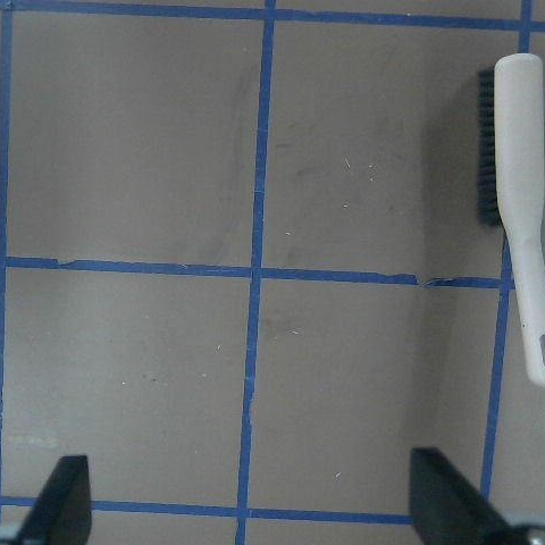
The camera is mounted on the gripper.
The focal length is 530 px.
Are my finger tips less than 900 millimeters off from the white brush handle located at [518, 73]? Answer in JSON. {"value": true}
